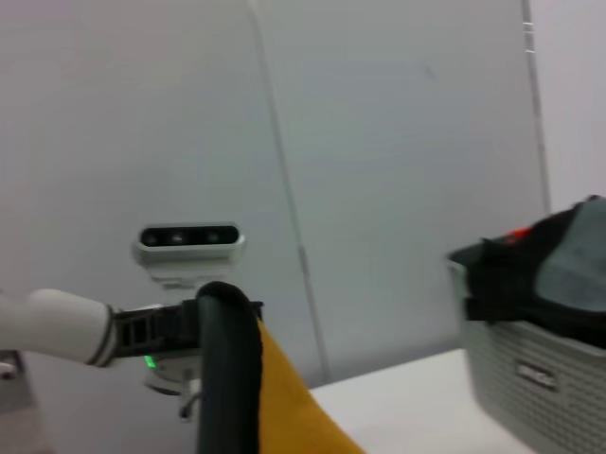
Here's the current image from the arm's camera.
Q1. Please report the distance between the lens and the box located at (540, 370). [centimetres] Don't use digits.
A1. fifty-five centimetres

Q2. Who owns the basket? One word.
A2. Unknown

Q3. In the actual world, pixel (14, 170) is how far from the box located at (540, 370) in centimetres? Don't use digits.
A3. sixty-six centimetres

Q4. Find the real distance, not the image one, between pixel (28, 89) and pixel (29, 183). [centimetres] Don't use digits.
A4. twelve centimetres

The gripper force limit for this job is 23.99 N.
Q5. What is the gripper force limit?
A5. 23.99 N

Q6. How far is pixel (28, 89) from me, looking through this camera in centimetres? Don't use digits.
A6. seventy-two centimetres

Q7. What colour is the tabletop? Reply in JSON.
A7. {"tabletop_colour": "white"}

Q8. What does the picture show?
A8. A blurry view of a white robot arm with a camera, a black and orange-yellow part close up, and a light grey basket holding dark items, in front of pale panels.

